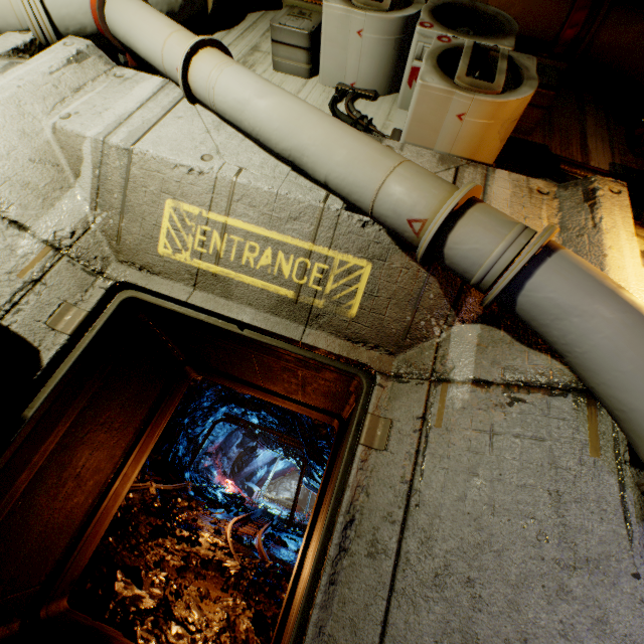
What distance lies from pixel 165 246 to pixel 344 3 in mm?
2566

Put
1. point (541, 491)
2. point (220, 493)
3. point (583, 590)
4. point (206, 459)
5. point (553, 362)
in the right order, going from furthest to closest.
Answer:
point (206, 459)
point (220, 493)
point (553, 362)
point (541, 491)
point (583, 590)

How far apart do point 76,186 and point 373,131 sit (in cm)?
239

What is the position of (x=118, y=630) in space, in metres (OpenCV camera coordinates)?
(-1.79, 2.71, 2.83)

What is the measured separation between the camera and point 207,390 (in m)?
12.9

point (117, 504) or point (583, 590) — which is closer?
point (583, 590)

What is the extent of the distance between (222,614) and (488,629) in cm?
375

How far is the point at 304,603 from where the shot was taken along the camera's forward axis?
1.62 meters

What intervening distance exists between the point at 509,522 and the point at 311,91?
147 inches

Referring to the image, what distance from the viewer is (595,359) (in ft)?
4.22

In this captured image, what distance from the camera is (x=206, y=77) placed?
2.20 metres

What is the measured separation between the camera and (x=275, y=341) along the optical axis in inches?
89.7

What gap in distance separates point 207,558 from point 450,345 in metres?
5.54

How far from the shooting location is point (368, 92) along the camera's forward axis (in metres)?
3.14

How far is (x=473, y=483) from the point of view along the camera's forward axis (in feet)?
4.97

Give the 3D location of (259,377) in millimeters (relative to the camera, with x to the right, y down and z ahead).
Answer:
(-645, 573, 3303)

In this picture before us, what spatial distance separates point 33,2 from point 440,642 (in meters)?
4.64

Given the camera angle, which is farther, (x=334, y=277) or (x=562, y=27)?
(x=562, y=27)

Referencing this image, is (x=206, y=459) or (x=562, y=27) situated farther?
(x=206, y=459)

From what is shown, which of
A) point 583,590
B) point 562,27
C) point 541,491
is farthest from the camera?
point 562,27

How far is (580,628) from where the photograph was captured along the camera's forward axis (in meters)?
1.11

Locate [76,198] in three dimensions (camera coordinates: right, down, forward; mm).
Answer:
(-1743, -877, 2291)

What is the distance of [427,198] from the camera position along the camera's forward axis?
1.59m
